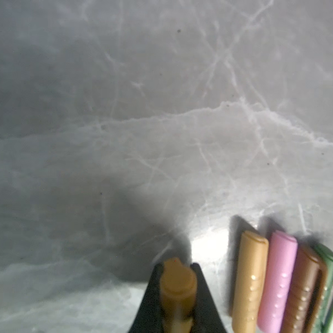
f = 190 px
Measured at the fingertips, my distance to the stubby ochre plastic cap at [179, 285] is 2.9cm.
